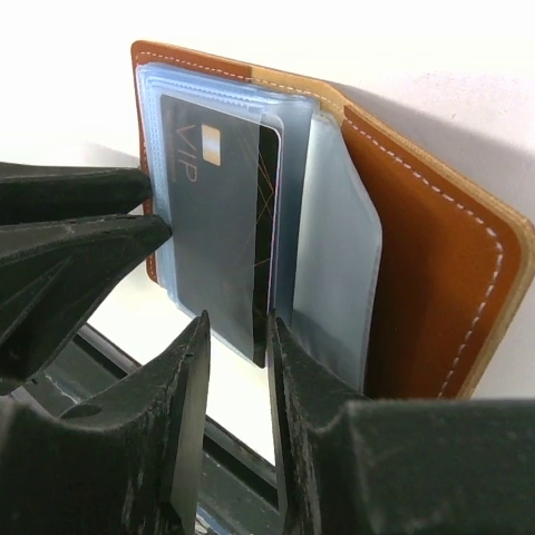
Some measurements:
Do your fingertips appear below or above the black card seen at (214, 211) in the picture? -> The fingertips appear below the black card seen at (214, 211) in the picture.
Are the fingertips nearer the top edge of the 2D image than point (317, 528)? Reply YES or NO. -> YES.
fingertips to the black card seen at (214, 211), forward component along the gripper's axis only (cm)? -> Looks like 2.5cm.
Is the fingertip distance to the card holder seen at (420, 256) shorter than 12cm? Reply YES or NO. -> YES
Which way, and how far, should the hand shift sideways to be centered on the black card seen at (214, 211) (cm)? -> My estimate is 0.7cm to the left.
